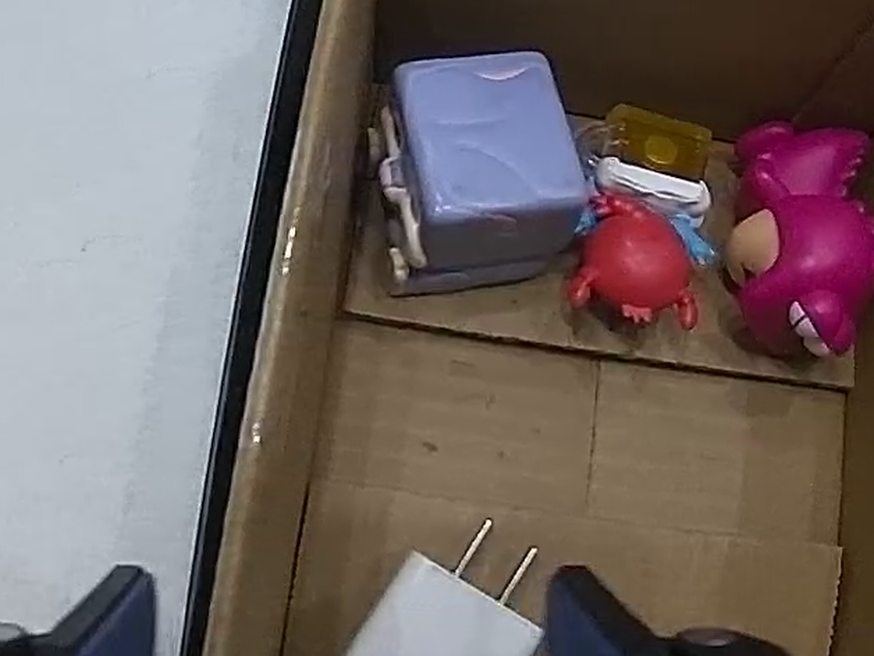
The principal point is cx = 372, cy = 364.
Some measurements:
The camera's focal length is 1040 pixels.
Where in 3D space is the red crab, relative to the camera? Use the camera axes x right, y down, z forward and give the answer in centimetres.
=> (6.5, -1.7, 23.4)
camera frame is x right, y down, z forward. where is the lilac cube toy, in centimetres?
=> (2.8, -3.7, 21.9)
